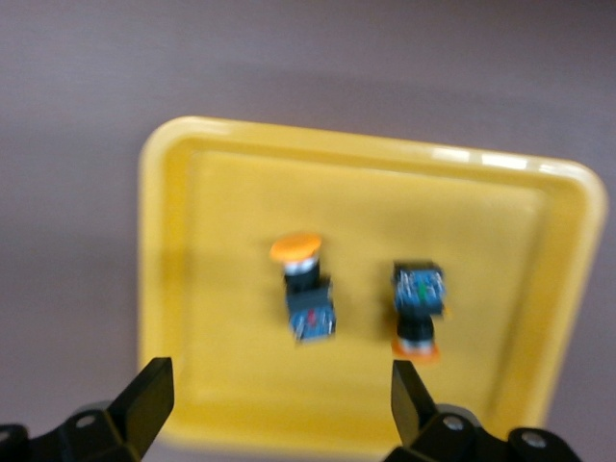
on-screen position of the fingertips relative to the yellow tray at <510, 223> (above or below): below
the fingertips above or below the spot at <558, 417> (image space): above
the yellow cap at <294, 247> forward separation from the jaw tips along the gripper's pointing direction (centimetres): 12
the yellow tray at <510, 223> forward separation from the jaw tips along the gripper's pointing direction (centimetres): 14
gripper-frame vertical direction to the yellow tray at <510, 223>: up
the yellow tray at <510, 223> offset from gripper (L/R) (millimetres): right by 175
